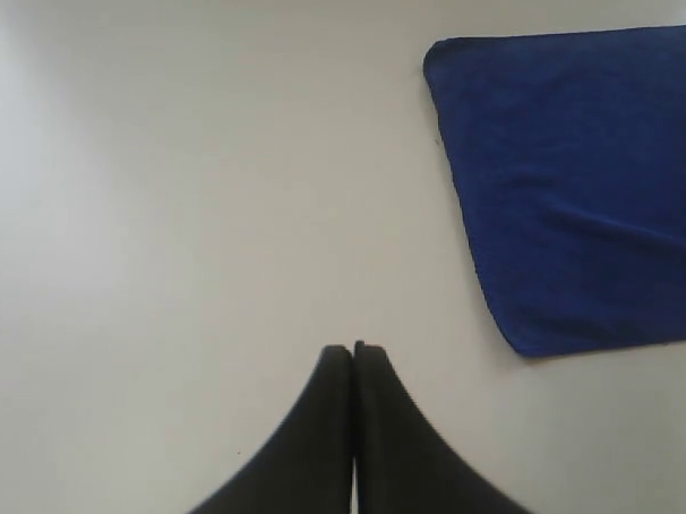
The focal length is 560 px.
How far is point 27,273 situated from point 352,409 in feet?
1.269

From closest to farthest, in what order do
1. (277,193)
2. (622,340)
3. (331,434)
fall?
1. (331,434)
2. (622,340)
3. (277,193)

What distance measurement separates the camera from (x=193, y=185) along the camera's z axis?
441mm

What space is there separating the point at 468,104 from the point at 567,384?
0.239m

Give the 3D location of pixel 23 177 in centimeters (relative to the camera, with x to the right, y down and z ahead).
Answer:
(-25.5, -6.4, 44.7)

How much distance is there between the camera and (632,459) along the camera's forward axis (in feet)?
1.096

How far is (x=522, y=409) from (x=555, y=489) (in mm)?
47

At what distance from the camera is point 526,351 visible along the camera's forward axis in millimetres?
362

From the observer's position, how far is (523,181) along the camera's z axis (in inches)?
16.78

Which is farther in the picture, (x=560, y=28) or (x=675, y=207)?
(x=560, y=28)

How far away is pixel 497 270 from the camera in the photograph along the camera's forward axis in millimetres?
390

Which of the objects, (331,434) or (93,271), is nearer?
(331,434)

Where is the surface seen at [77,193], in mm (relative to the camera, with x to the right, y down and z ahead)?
(-208, -50, 439)

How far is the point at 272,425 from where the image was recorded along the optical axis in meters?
0.349

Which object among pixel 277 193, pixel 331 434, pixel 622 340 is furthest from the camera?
pixel 277 193

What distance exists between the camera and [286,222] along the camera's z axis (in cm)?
42.1

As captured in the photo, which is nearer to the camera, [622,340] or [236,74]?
[622,340]

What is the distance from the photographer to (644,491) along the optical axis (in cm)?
32.5

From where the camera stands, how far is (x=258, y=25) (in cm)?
53.1

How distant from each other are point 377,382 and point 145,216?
368mm

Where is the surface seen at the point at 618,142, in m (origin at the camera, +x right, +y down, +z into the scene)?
(0.215, -0.090, 0.436)

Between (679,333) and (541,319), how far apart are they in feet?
0.283

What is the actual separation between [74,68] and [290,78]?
19.9 cm
